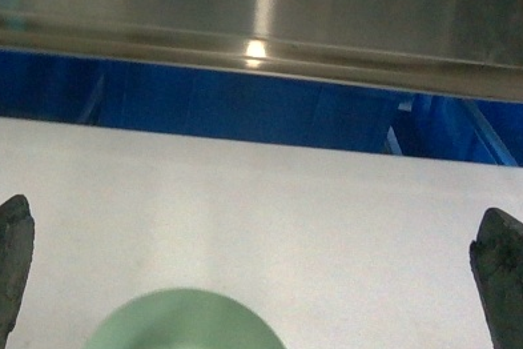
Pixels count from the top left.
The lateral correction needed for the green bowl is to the left.
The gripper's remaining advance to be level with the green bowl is 0.136 m.
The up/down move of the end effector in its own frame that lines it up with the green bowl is 0.235 m down.
